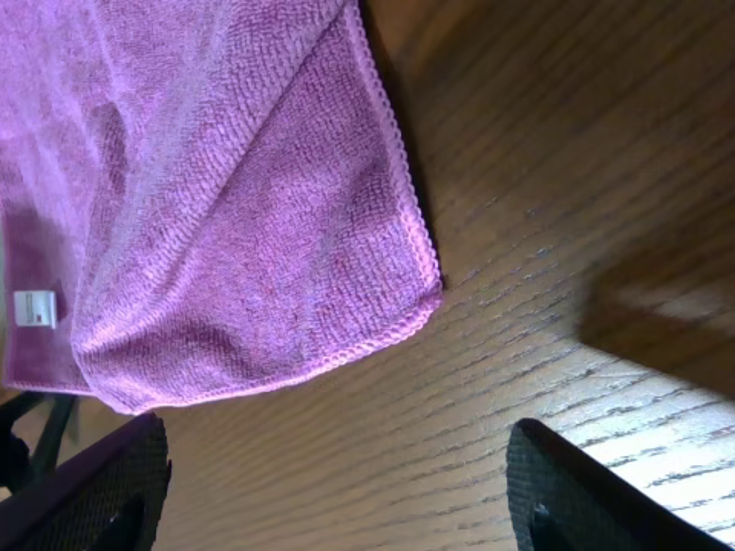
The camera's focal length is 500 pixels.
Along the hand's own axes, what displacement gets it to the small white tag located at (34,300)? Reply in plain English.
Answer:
The TCP reaches the small white tag located at (34,300) after a tool-frame translation of 16.6 cm left, 5.6 cm down and 16.8 cm forward.
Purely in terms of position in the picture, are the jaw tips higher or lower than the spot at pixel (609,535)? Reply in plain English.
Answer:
In the picture, the jaw tips appear higher than the spot at pixel (609,535).
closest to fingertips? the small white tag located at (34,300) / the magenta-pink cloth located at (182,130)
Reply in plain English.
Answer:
Comparing the small white tag located at (34,300) with the magenta-pink cloth located at (182,130), the fingertips are nearer to the magenta-pink cloth.
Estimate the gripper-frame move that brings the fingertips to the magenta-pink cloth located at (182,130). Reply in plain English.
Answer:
Measured from the fingertips in the gripper's frame, the magenta-pink cloth located at (182,130) lies 4.6 cm left, 4.8 cm up and 8.0 cm forward.
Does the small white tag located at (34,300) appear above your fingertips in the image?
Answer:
Yes.
